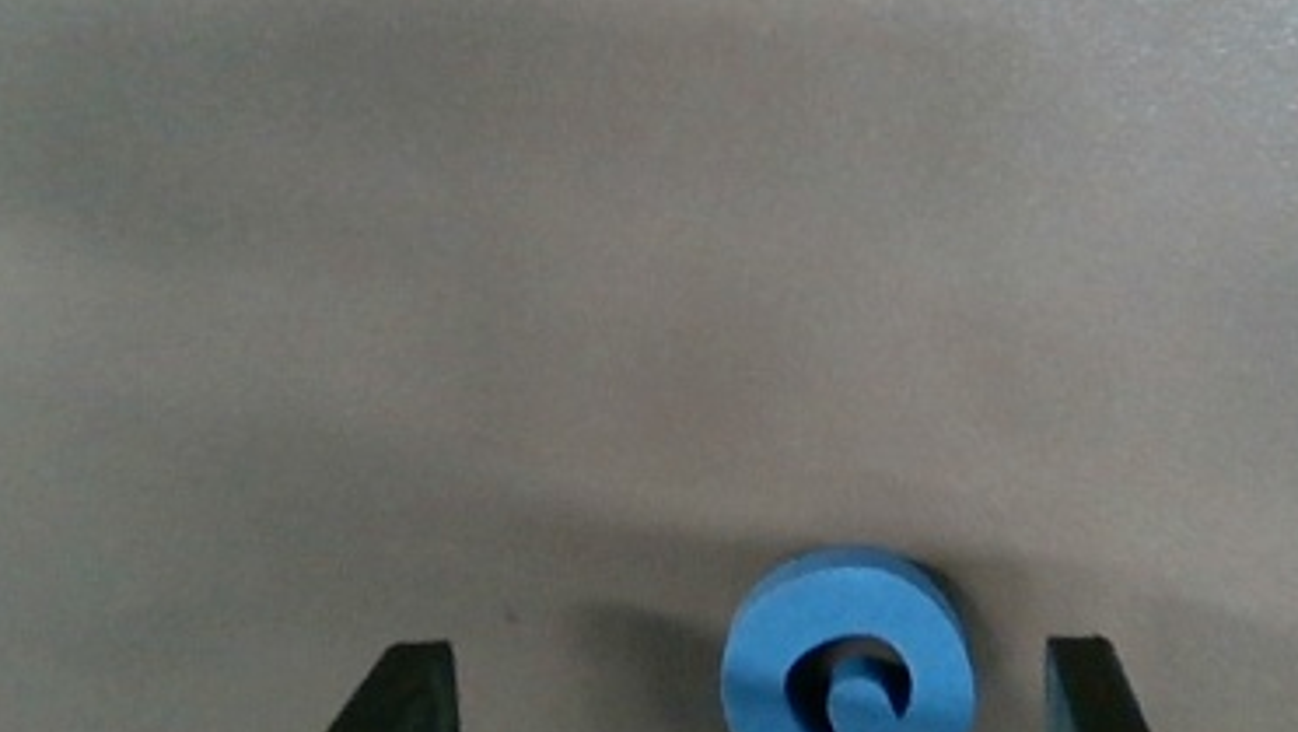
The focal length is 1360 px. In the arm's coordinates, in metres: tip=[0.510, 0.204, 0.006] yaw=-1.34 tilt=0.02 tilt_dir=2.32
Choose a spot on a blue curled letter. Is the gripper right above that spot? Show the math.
Blue curled letter: pixel (848, 674)
Where the gripper would land: (753, 672)
Gap right in the image: about 0.011 m
Gap up in the image: about 0.000 m
Image right, in the arm's axes = (cos(yaw), sin(yaw)) = (cos(-1.34), sin(-1.34)) = (0.229, -0.973)
Image up, in the arm's axes = (-sin(yaw), cos(yaw)) = (0.973, 0.229)
Move = gap right * image right + gap up * image up = 0.011 * (0.229, -0.973) + 0.000 * (0.973, 0.229) = (0.003, -0.011) m
Target = tip + move = (0.510, 0.204) + (0.003, -0.011) = (0.513, 0.193) m
Distance to move = sqrt(0.003^2 + (-0.011)^2) = 0.011 m
Lined up (within 0.02 m)? 0.011 < 0.02, so yes
